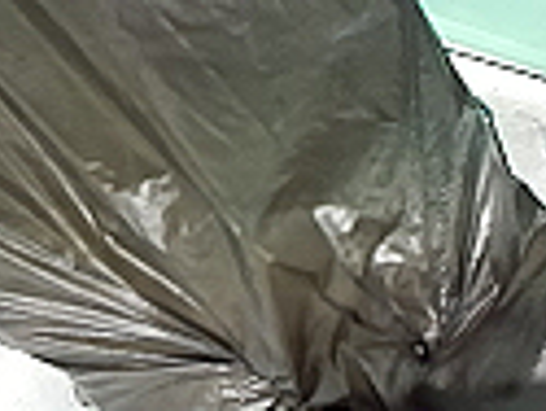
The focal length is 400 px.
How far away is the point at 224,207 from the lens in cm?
14.3

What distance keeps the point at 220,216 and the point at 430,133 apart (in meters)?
0.081

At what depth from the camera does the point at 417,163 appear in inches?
5.39

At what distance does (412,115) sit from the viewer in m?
0.141

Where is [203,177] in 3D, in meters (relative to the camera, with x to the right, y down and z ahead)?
(-0.025, -0.010, 0.145)

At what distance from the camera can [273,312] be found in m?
0.139

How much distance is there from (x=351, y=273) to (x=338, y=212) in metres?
0.022

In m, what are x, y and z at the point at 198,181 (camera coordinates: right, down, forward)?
(-0.027, -0.009, 0.145)

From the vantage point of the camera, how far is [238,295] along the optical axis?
143mm

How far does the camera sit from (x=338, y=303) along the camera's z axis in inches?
5.41

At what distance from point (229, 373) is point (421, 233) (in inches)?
3.40

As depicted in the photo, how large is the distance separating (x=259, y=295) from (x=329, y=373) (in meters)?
0.037

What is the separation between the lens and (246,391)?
146mm

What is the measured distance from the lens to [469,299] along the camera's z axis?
0.139 meters

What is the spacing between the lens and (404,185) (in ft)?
0.443

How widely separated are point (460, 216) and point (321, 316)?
0.061 meters

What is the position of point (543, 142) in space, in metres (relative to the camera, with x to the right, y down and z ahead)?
(0.838, -0.196, 1.184)

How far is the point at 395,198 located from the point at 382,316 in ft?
0.137
